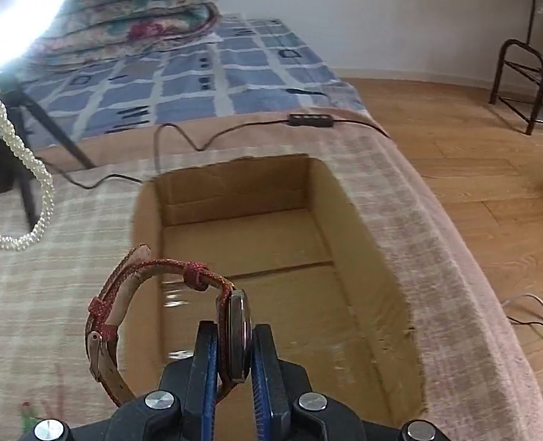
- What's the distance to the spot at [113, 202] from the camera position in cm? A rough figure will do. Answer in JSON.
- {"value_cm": 40}
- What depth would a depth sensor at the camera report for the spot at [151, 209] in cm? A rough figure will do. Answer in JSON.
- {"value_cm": 32}
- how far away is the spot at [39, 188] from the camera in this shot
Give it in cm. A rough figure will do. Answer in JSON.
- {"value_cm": 43}
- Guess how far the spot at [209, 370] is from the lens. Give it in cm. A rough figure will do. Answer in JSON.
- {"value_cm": 9}
